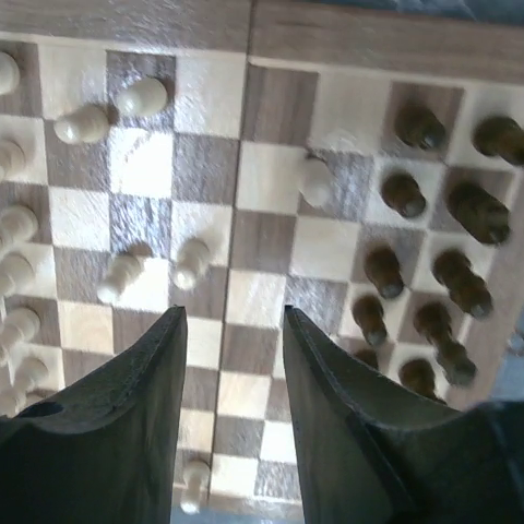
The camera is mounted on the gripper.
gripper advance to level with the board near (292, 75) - 10 cm.
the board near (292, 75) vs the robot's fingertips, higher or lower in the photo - Higher.
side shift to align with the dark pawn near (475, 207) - Right 9 cm.
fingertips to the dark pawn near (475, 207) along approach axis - 5 cm.
